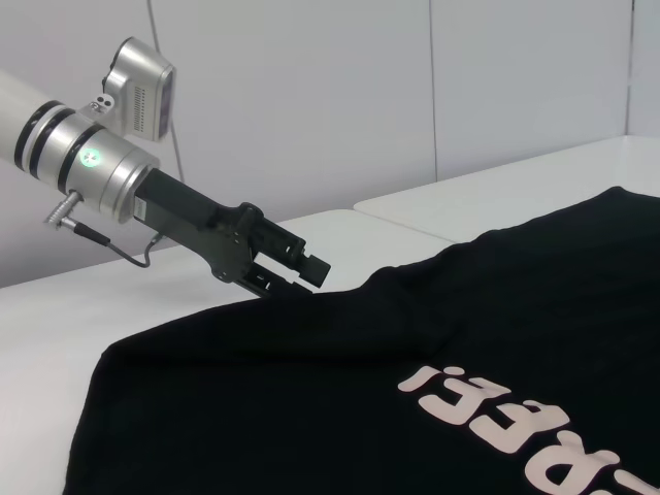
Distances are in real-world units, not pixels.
Straight-line distance, point (437, 365) to point (466, 216): 37.2 cm.
The distance separating point (433, 168) and point (413, 381) is roughly 62.4 cm.
The estimated depth of point (492, 411) from the camera is 36.6 cm.
Point (372, 147) and point (466, 216) differ in depth, and the closer of them is point (466, 216).
The depth at point (437, 365) is 42.7 cm.
Depth-wise, of point (413, 381) and point (184, 150), the nearer is point (413, 381).
